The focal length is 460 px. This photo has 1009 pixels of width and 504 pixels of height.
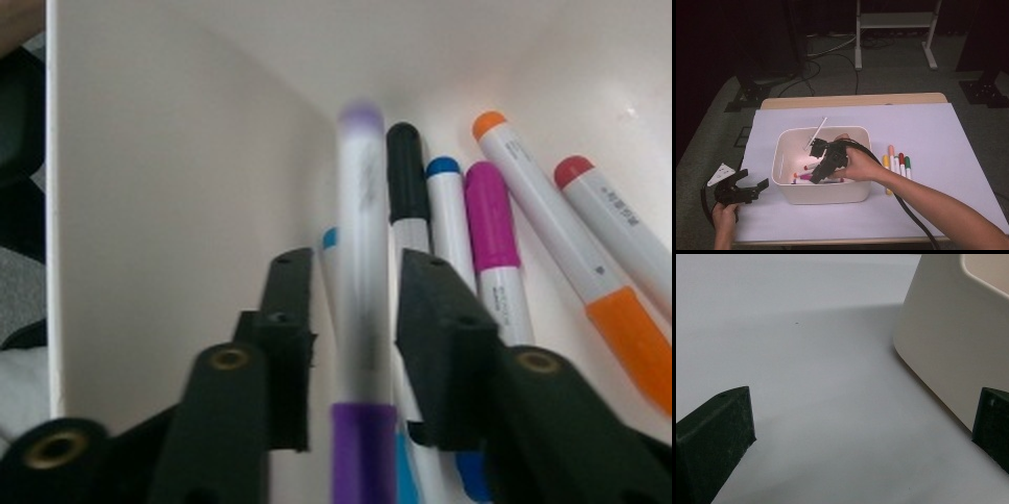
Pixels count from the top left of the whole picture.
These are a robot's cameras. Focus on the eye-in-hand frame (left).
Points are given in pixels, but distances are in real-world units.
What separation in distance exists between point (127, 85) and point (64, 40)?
0.02 m

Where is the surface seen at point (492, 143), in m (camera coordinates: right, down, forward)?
(0.065, -0.045, 0.195)

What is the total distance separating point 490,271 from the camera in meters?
0.18

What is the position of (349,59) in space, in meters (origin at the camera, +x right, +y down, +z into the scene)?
(0.005, -0.073, 0.173)

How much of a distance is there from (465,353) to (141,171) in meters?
0.07

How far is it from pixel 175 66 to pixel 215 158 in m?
0.03

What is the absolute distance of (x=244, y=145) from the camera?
0.15 metres

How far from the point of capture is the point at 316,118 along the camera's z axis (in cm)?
19.3

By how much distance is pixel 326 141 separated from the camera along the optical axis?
0.662 feet

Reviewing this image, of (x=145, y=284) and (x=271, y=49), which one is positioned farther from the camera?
(x=271, y=49)

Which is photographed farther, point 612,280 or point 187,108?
point 612,280

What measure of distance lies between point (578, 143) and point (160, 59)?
0.565ft

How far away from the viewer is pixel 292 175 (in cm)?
18.4

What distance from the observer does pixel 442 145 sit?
20.7cm

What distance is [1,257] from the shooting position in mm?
1080

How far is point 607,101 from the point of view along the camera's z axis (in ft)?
0.65

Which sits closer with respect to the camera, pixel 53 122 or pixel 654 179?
pixel 53 122
